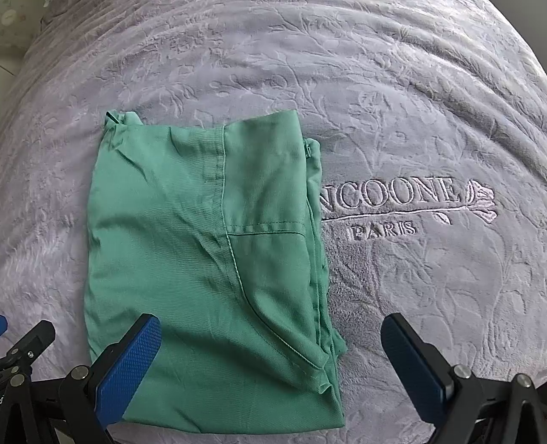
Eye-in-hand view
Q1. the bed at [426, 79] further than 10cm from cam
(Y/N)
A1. Y

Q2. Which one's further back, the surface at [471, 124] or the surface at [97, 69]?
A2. the surface at [97, 69]

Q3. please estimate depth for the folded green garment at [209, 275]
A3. 20.5cm

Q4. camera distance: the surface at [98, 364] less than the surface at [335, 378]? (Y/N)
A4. Y

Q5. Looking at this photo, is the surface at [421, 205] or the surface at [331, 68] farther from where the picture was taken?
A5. the surface at [331, 68]

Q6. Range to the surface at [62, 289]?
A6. 27.2cm

